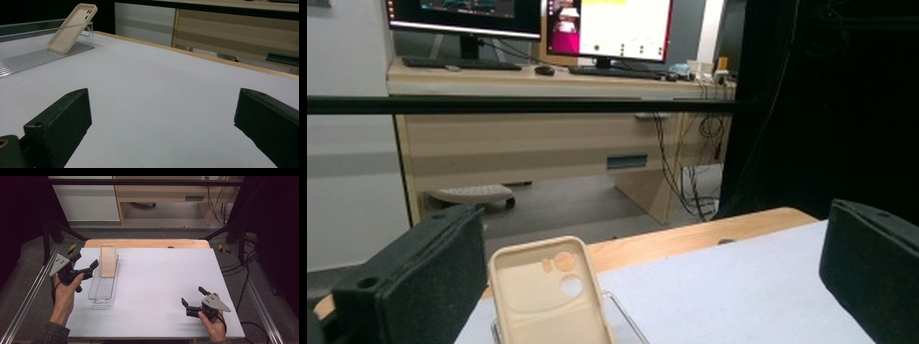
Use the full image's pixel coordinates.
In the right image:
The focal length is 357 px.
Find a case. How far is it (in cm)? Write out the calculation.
Position in the image: (555, 325)
Edges: (495, 335), (605, 308)
Size in the image = √((605 − 495)² + (335 − 308)²) = 113 px
True size ≈ 8.4 cm
Depth = focal length × true size / size in the image = 357 × 8.4 / 113 = 26.5 cm
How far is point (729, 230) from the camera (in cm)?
63.1
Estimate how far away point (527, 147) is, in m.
1.440
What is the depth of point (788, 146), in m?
1.543
